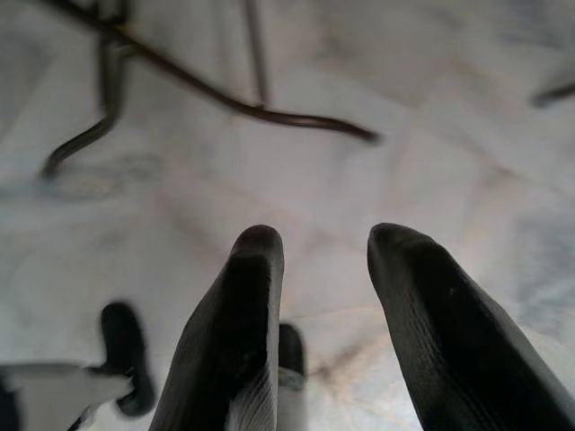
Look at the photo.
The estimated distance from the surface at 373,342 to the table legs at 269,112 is 0.422 m.
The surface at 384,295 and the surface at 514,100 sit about 0.896 m from each other.
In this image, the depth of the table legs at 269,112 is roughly 0.581 m.
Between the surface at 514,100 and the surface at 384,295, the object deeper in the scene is the surface at 514,100.
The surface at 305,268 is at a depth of 0.650 m.
